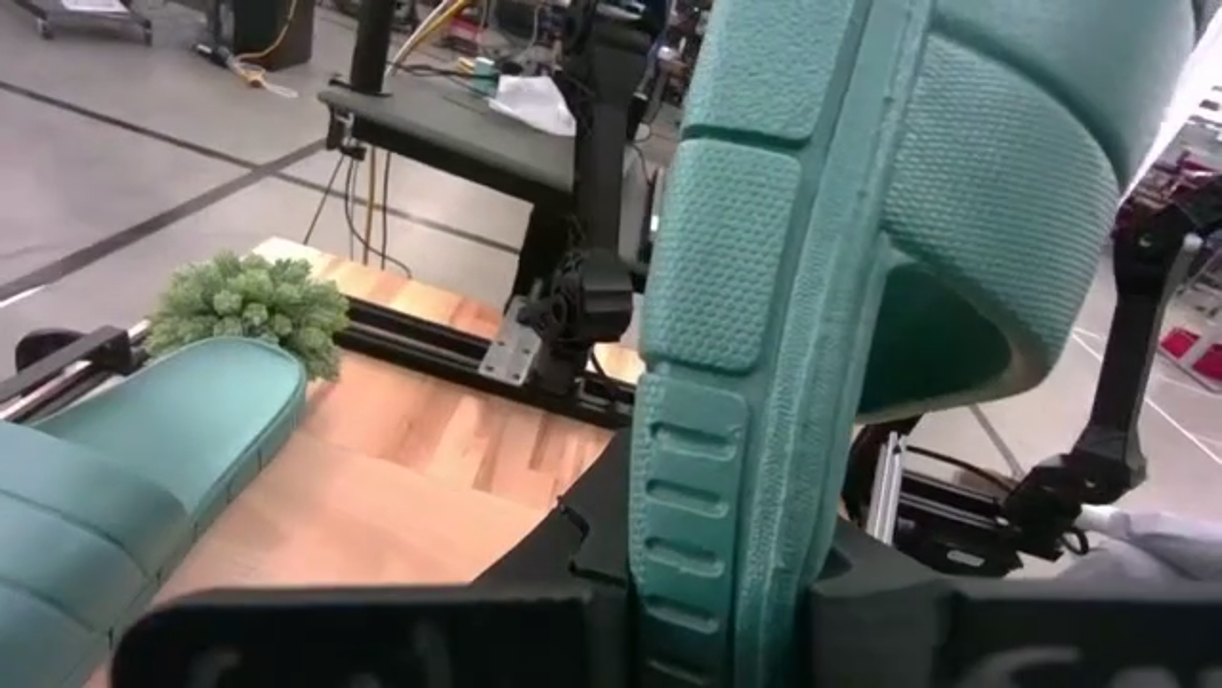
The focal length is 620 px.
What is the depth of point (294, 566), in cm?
30.4
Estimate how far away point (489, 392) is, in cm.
68.6
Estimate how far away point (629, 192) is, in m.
0.61
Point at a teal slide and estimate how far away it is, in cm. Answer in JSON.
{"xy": [125, 471], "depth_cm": 24.8}
